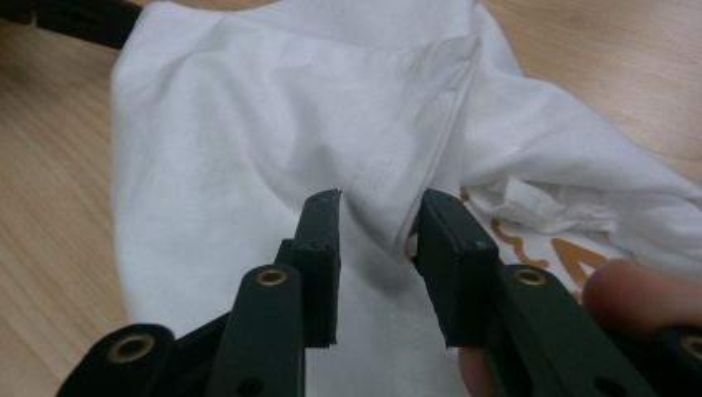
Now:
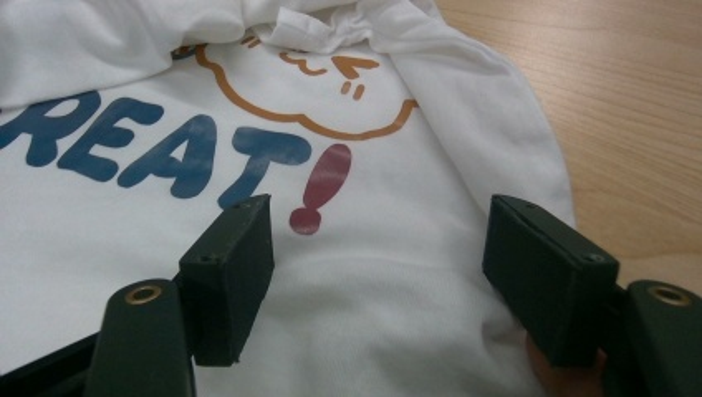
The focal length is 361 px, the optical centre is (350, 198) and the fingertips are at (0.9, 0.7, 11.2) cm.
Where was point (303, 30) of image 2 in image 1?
[532, 210]
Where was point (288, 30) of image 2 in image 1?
[516, 209]
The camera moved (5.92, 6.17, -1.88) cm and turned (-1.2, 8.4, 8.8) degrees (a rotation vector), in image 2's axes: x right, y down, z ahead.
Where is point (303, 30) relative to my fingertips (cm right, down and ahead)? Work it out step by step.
Match in image 1: (532, 210)
Lens distortion: small
With the camera's turn undone = (532, 210) rotated by (1.2, -8.4, -8.8) degrees = (469, 180)
Shift in x = 469 - 303 = 166 px
Pixels from centre = 469 - 350 = 119 px
Depth = (focal length · move right - pixels from centre · move ahead) / shift = (361 · 5.92 - 119 · (-1.88)) / 166 = (2137.12 - (-223.72)) / 166 = 2360.84 / 166 = 14.2 cm
Right of the camera = (x - centre x) · depth / focal length = (303 - 350) · 14.2 / 361 = -1.8 cm
Down from the camera = (y - centre y) · depth / focal length = (30 - 198) · 14.2 / 361 = -6.6 cm
From the fingertips = (right, down, depth) - fingertips = (-1.8, -6.6, 14.2) - (0.9, 0.7, 11.2) = (-2.7, -7.3, 3.0) cm
Between the fingers? no
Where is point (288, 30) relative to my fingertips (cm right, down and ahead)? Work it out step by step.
Match in image 1: (516, 209)
Lens distortion: small
With the camera's turn undone = (516, 209) rotated by (1.2, -8.4, -8.8) degrees = (455, 181)
Shift in x = 455 - 288 = 167 px
Pixels from centre = 455 - 350 = 105 px
Depth = (focal length · move right - pixels from centre · move ahead) / shift = (361 · 5.92 - 105 · (-1.88)) / 167 = (2137.12 - (-197.4)) / 167 = 2334.52 / 167 = 14.0 cm
Right of the camera = (x - centre x) · depth / focal length = (288 - 350) · 14.0 / 361 = -2.4 cm
Down from the camera = (y - centre y) · depth / focal length = (30 - 198) · 14.0 / 361 = -6.5 cm
From the fingertips = (right, down, depth) - fingertips = (-2.4, -6.5, 14.0) - (0.9, 0.7, 11.2) = (-3.3, -7.2, 2.8) cm
Between the fingers? no
